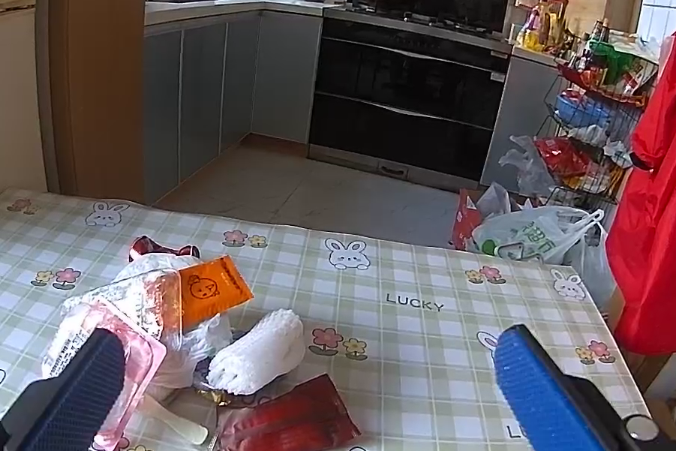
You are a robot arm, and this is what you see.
- With the gripper opened to 10 cm, will the orange label fit between the fingers?
- yep
- How far apart are the orange label at (x=212, y=287) and the red snack packet at (x=308, y=419) in real space, point to point?
- 18.5 cm
